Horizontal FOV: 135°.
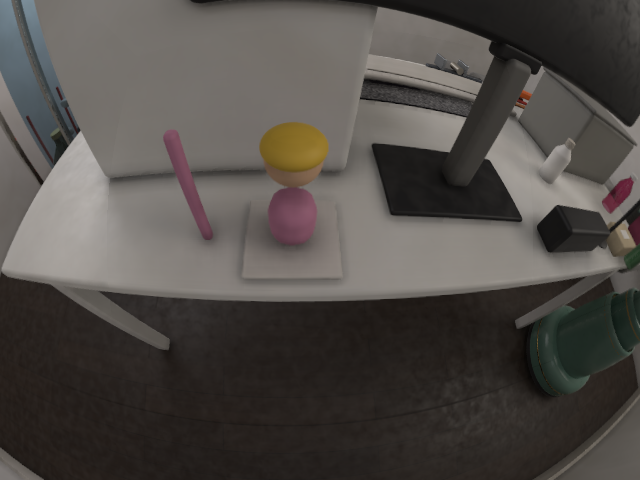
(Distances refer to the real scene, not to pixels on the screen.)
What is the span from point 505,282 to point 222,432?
1.00 metres

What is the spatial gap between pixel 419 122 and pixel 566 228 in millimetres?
416

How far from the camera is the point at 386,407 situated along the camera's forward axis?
876 millimetres

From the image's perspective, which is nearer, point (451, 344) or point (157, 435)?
point (157, 435)

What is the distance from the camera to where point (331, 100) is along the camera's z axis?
33.4cm

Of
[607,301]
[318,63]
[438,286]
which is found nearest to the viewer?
[318,63]

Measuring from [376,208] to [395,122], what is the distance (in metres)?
0.29

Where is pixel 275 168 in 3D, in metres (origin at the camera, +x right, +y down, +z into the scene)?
(-0.040, -0.064, 0.234)

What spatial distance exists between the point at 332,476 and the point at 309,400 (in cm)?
31.8

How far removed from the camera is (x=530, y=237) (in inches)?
16.80

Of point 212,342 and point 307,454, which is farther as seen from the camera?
point 212,342

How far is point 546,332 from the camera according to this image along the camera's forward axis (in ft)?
2.99

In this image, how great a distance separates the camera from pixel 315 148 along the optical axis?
0.23 m

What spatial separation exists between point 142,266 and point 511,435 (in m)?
1.47

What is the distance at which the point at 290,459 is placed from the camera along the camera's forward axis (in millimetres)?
743

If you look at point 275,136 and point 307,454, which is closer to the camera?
point 275,136

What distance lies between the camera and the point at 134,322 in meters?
0.68

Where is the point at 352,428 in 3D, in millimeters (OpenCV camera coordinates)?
(119, 692, 826)

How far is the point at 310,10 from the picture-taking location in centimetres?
22.8

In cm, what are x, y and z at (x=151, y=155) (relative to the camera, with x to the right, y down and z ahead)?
(-28.3, -14.2, 38.0)

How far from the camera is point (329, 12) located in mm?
230

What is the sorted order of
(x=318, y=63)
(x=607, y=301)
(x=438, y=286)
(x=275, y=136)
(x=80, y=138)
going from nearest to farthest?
(x=275, y=136) → (x=318, y=63) → (x=438, y=286) → (x=80, y=138) → (x=607, y=301)

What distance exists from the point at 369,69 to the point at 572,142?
59.6 cm
